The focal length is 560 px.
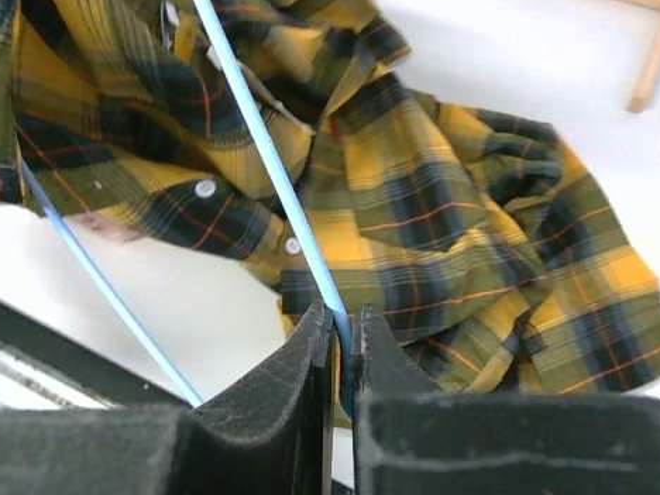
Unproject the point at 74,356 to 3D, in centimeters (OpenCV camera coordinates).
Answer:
(-24.3, 10.3, 54.5)

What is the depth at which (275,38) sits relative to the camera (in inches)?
16.94

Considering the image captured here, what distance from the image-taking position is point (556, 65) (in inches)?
22.00

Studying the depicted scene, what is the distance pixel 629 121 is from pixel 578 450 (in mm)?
585

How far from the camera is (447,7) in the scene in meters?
0.60

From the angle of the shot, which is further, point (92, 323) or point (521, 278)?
point (92, 323)

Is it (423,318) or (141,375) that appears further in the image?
(141,375)

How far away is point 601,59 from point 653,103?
7.1 cm

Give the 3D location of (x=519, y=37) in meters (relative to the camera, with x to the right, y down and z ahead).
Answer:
(0.204, -0.226, 0.577)

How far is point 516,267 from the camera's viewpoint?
0.43 metres

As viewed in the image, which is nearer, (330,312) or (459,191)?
(330,312)

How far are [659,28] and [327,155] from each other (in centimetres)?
37.6

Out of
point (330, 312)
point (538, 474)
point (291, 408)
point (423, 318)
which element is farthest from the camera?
point (423, 318)

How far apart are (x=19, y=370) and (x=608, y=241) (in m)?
0.56

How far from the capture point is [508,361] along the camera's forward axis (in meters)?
0.43

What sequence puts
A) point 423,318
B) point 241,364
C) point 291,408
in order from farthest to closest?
point 241,364 > point 423,318 > point 291,408

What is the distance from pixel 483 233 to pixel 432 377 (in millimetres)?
124

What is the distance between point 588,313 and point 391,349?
41.0cm

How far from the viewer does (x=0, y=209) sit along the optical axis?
61.1 cm

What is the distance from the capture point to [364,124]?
0.46 metres

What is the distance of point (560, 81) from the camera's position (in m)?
0.55

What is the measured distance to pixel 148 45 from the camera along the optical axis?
28.2 centimetres

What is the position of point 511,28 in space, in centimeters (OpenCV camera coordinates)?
(19.6, -23.6, 58.2)
